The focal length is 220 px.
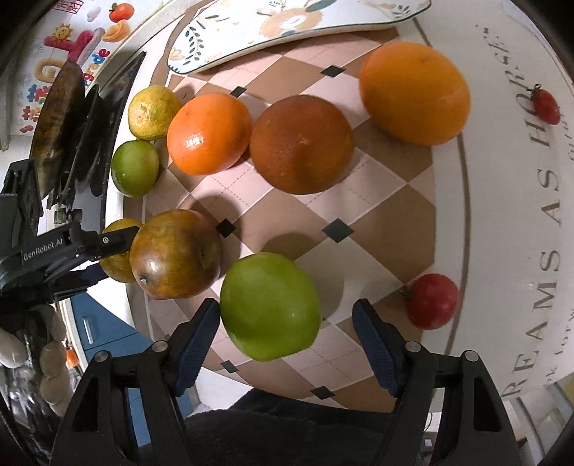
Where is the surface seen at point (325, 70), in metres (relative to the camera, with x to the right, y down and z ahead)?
(0.030, -0.132, 0.128)

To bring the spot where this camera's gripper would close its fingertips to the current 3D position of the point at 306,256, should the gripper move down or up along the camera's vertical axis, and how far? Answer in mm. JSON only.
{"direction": "up", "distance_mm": 28}

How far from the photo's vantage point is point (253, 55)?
151mm

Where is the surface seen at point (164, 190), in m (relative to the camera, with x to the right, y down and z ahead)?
(-0.122, -0.053, 0.194)

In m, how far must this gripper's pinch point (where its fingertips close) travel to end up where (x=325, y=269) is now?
0.032

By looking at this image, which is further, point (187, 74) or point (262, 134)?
point (187, 74)

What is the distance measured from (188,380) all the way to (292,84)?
7.57 inches

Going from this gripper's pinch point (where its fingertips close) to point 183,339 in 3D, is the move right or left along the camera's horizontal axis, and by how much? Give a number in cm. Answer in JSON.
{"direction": "left", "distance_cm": 4.1}

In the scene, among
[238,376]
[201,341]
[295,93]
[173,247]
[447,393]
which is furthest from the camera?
[238,376]

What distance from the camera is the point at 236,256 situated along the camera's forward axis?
6.37 inches

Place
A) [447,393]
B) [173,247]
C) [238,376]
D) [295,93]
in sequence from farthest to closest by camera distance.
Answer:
[238,376] > [295,93] > [173,247] > [447,393]

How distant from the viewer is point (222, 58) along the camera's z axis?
0.436 feet

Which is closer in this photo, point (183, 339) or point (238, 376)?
point (183, 339)

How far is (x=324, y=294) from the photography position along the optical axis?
5.43 inches

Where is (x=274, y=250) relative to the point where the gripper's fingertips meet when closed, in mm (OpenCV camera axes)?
(-9, -32, 20)

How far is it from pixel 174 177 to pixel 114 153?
0.245 feet

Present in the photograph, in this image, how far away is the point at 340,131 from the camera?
9.0 centimetres

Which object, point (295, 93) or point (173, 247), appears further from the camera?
point (295, 93)

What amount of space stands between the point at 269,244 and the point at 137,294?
7.68 inches

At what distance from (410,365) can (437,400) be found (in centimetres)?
11.2

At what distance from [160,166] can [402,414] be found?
0.851ft

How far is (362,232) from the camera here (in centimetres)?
12.7

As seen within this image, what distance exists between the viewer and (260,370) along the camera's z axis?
0.159m

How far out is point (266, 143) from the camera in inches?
3.68

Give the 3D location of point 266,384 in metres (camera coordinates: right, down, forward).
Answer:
(-0.016, 0.118, 0.157)

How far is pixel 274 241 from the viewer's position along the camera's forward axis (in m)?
0.149

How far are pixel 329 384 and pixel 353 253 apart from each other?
0.321ft
